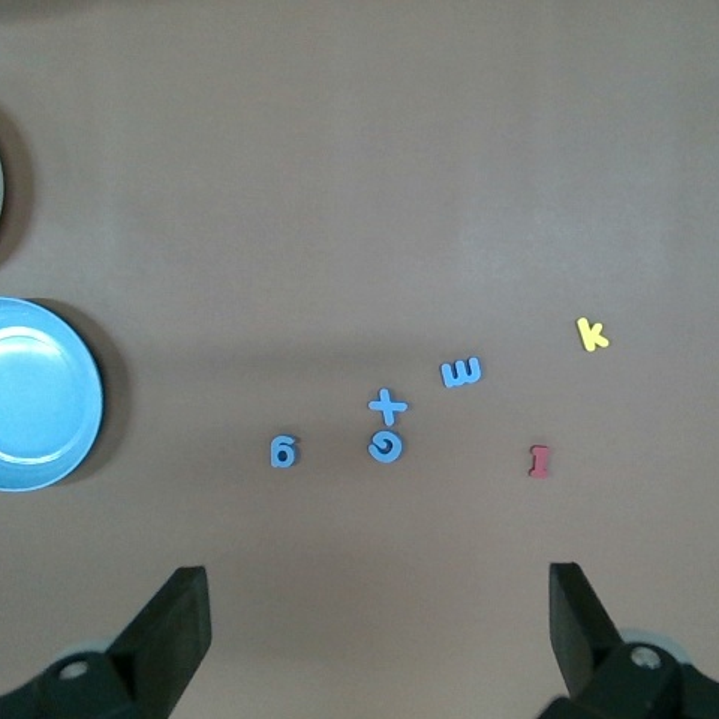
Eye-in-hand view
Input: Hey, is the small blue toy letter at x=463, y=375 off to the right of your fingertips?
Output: Yes.
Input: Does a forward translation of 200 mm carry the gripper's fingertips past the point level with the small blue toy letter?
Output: No.
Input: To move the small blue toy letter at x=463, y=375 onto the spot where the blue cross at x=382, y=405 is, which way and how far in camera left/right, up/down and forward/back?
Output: Left by 79 mm / down by 30 mm / forward by 7 mm.
